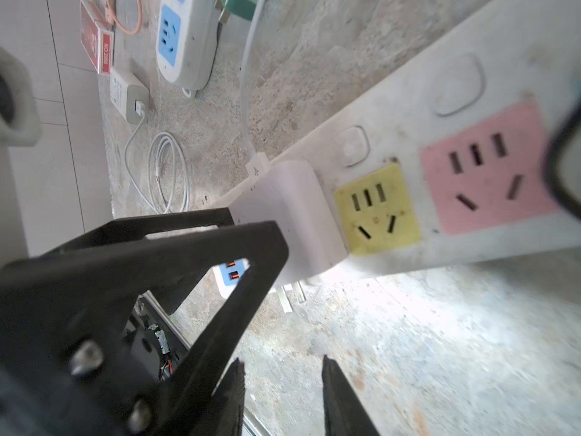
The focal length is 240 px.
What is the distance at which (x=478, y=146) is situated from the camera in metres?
0.091

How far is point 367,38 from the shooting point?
0.461 feet

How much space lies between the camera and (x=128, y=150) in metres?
0.407

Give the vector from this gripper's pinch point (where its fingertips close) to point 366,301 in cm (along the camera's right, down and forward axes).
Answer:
(5.2, -0.3, 6.8)

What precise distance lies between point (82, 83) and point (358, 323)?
65.6 centimetres

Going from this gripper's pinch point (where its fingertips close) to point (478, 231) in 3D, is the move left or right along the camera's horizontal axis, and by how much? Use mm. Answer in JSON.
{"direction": "right", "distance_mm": 72}

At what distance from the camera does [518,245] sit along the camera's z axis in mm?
87

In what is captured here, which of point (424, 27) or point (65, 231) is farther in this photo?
point (65, 231)

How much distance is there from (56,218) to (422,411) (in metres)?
0.704

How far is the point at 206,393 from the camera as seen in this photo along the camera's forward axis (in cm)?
7.8

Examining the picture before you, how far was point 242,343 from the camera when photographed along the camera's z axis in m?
0.265

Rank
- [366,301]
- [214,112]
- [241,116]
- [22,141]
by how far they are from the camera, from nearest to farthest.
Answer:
[22,141] < [366,301] < [241,116] < [214,112]

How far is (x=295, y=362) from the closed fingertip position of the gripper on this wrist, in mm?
139

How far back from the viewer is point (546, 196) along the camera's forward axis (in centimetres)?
8.1

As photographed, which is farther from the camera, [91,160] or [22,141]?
[91,160]

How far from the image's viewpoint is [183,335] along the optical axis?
0.369 meters

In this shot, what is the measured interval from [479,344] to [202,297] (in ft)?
0.937

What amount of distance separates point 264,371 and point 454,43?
272mm

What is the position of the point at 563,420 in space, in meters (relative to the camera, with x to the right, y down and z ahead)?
(0.120, 0.083, 0.106)

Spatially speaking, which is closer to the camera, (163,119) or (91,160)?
(163,119)

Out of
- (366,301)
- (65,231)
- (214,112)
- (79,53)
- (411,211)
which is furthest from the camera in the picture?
(65,231)

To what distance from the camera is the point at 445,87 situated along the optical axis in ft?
0.312

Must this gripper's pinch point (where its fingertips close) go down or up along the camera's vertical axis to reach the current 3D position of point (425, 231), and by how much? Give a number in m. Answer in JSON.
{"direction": "up", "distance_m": 0.050}

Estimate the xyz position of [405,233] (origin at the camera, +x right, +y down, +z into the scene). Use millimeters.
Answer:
(51, 7, 111)

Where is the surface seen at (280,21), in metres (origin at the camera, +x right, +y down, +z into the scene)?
(-0.007, -0.126, 0.176)

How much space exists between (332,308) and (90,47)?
1.691 feet

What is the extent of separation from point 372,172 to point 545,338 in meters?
0.101
